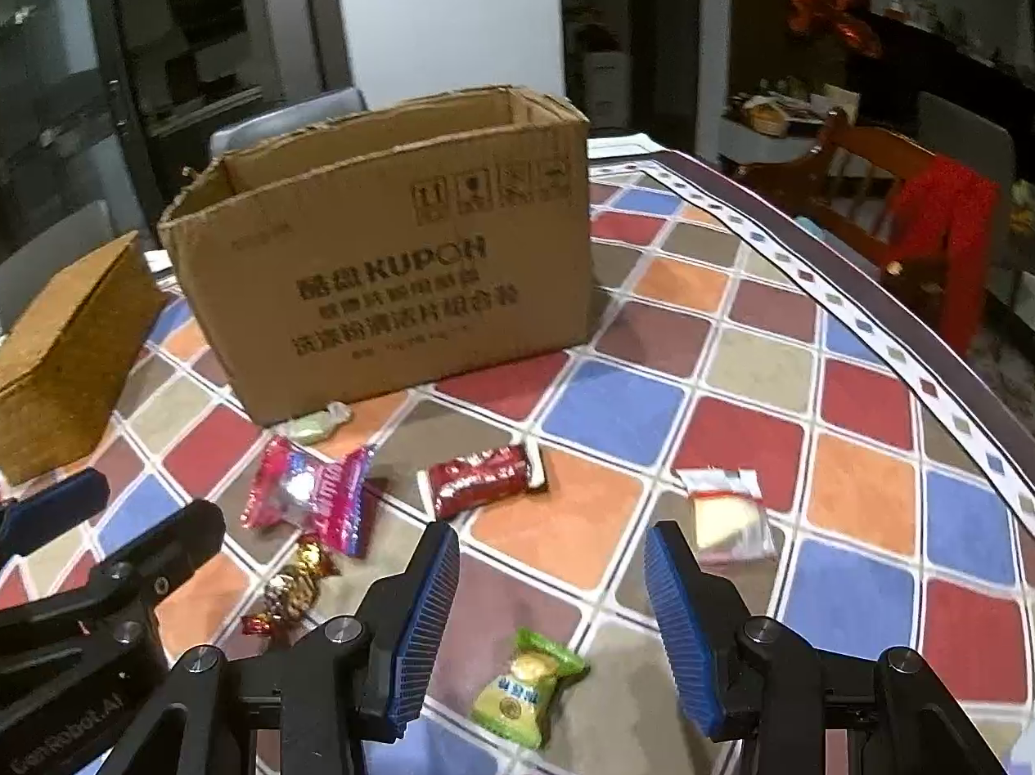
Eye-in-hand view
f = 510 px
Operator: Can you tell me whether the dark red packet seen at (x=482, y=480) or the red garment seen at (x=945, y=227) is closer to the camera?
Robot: The dark red packet.
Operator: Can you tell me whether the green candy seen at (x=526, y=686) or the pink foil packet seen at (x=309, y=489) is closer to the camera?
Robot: The green candy.
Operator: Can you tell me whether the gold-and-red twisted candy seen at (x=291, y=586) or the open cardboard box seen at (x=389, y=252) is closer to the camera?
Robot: The gold-and-red twisted candy.
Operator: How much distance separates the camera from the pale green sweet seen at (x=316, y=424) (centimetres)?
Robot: 28.1 centimetres.
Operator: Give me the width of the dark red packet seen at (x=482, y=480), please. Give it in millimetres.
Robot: 26 millimetres.
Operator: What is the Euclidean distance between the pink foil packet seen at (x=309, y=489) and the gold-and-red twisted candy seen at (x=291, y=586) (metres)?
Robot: 0.049 metres.
